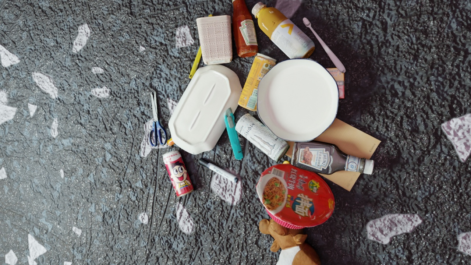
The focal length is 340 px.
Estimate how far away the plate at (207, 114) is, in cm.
94.7
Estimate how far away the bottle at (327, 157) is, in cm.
84.2
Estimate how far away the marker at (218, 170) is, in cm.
97.4
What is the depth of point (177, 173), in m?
0.971
